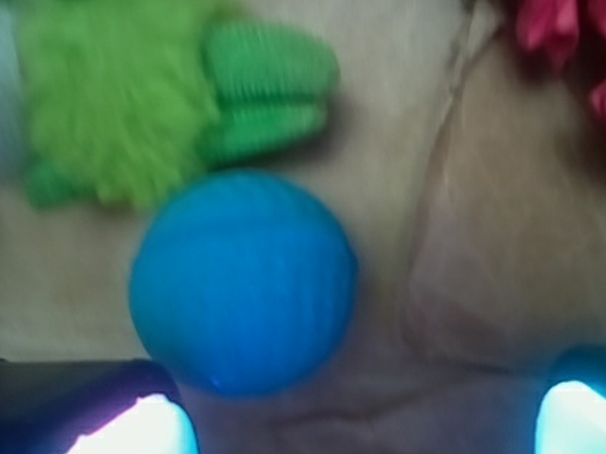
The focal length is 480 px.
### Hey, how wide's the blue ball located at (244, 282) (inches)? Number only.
1.5

